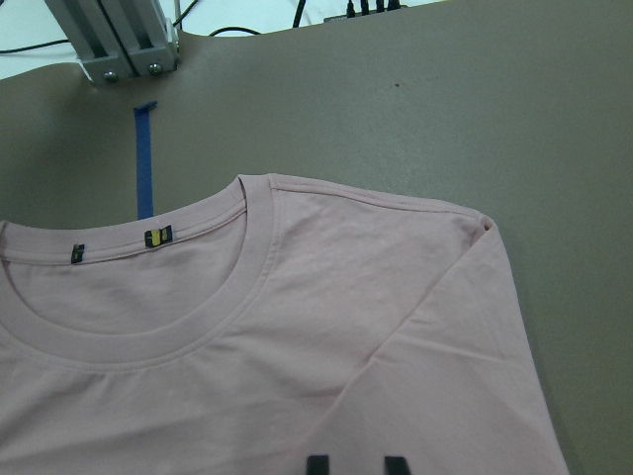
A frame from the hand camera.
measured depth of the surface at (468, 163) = 30.3 cm
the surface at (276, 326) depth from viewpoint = 25.9 cm
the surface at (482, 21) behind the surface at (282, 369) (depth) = 11.4 cm
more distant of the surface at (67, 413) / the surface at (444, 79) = the surface at (444, 79)
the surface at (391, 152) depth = 31.0 cm
